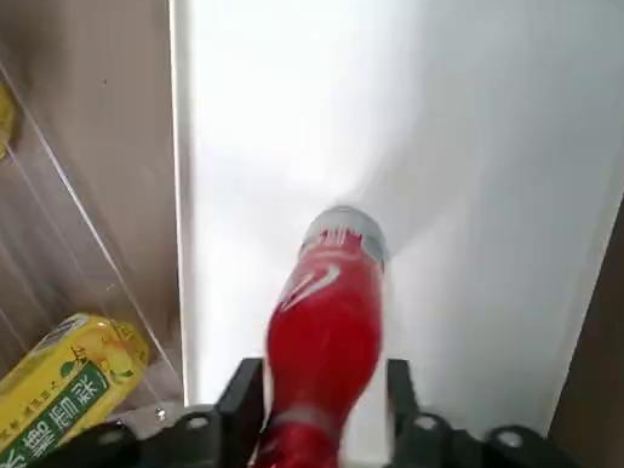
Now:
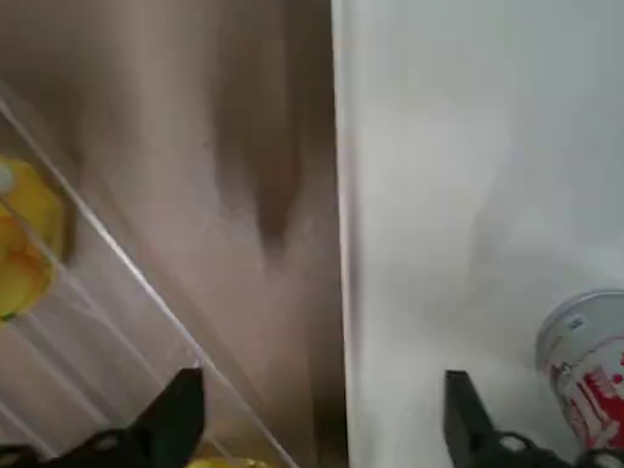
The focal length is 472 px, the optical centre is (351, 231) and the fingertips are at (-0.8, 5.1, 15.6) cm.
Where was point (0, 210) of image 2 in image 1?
out of view
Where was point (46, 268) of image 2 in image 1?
out of view
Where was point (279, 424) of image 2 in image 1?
[142, 294]
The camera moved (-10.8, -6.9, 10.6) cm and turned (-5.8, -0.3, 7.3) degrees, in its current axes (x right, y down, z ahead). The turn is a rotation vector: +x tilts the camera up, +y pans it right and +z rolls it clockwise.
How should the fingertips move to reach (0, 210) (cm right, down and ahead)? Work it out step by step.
In image 1: out of view, so can't triangulate
Depth by eye ~ 15.5 cm
Right of the camera ~ -11.7 cm
Down from the camera ~ -0.7 cm
Offset = (right, down, depth) - fingertips = (-11.7, -0.7, 15.5) - (-0.8, 5.1, 15.6) = (-10.9, -5.8, -0.1) cm
Between the fingers? no
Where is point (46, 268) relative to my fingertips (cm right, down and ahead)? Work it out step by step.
In image 1: out of view, so can't triangulate
Depth by eye ~ 17.9 cm
Right of the camera = (x - centre x) * depth / focal length = (46 - 351) * 17.9 / 472 = -11.6 cm
Down from the camera = (y - centre y) * depth / focal length = (268 - 231) * 17.9 / 472 = 1.4 cm
Offset = (right, down, depth) - fingertips = (-11.6, 1.4, 17.9) - (-0.8, 5.1, 15.6) = (-10.8, -3.7, 2.3) cm
Between the fingers? no
